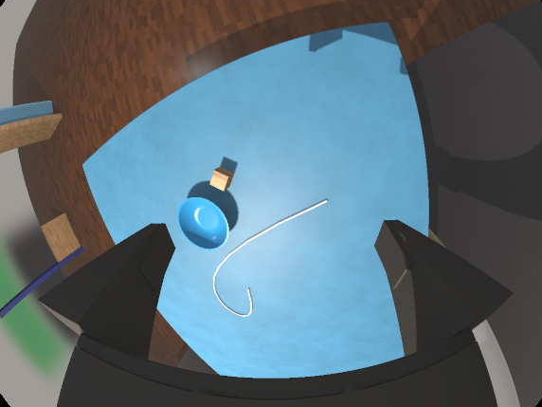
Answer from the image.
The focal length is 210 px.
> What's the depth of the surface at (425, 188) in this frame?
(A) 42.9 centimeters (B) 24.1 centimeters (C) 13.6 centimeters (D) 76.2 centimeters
(B) 24.1 centimeters
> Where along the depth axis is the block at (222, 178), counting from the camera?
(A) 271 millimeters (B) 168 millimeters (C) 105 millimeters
(A) 271 millimeters
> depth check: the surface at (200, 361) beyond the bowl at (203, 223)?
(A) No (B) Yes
(B) Yes
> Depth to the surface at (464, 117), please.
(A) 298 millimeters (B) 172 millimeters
(A) 298 millimeters
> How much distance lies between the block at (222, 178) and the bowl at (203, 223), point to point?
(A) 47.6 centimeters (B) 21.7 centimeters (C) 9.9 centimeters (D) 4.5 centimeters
(C) 9.9 centimeters
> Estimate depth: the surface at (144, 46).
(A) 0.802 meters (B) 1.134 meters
(A) 0.802 meters
